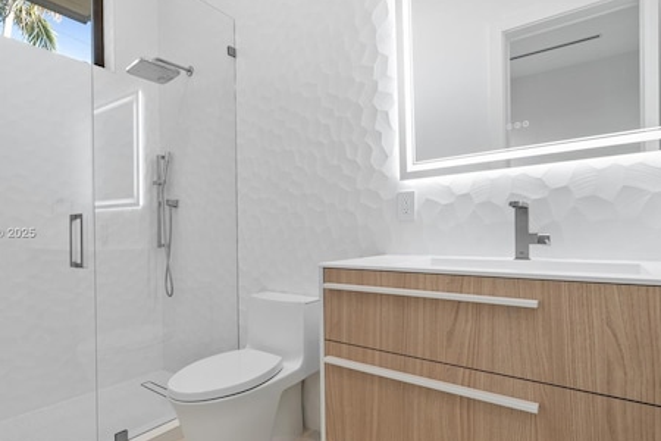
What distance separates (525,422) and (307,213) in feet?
4.11

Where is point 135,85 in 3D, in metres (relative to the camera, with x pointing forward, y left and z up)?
(2.17, 1.02, 0.70)

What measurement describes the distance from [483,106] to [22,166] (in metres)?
2.11

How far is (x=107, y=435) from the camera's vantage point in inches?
69.5

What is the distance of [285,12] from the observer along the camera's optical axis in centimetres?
207

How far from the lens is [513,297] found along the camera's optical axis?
1.02m

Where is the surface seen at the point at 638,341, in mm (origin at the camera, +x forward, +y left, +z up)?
(872, -637, -252)

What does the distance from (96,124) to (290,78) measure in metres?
0.99

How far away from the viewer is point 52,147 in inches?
80.9

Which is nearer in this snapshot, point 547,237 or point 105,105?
point 547,237

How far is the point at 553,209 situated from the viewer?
4.63ft

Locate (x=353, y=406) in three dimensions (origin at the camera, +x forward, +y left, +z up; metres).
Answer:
(1.31, -0.07, -0.59)

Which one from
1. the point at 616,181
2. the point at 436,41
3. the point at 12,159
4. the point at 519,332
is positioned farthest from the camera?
the point at 12,159

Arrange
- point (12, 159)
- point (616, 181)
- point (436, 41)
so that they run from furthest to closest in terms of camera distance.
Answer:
point (12, 159) > point (436, 41) > point (616, 181)

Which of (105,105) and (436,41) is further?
(105,105)

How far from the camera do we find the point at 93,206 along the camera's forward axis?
6.56ft

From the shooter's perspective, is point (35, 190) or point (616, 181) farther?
point (35, 190)

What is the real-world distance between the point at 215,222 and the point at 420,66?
1323 millimetres

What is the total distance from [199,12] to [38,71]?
0.87 meters

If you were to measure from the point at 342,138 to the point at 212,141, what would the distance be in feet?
2.67

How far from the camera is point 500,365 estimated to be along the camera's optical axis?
3.40 feet

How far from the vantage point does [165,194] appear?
2.26m

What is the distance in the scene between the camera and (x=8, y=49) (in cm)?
197
